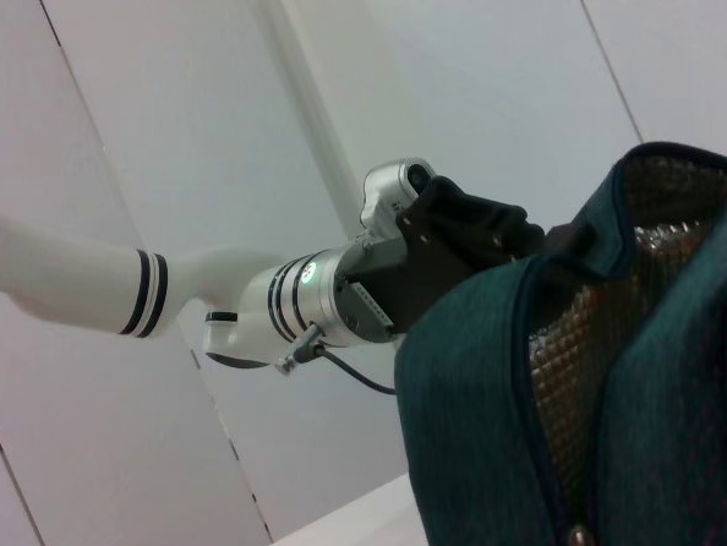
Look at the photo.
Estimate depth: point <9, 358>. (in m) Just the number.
1.426
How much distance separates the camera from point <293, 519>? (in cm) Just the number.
150.8
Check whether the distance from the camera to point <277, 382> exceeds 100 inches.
nope
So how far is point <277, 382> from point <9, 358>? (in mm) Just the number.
501
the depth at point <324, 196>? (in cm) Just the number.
148.3
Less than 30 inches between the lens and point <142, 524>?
nope
